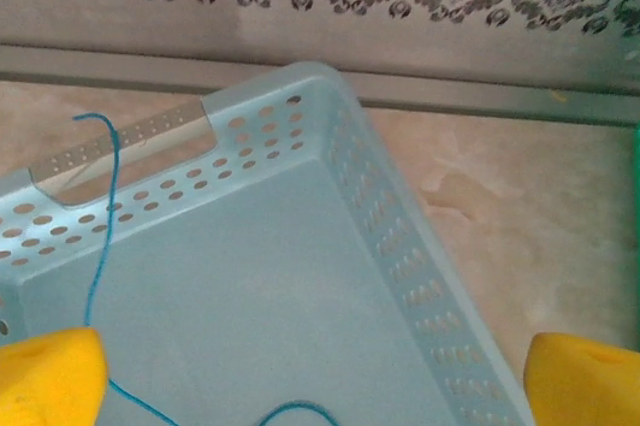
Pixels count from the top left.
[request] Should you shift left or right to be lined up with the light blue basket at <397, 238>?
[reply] That's right.
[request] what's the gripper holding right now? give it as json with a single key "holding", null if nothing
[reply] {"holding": null}
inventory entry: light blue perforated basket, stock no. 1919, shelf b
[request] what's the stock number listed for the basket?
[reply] the stock number is 1919.
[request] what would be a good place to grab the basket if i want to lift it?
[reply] by the cut-out handle
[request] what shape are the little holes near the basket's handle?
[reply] they're small rounded ovals.
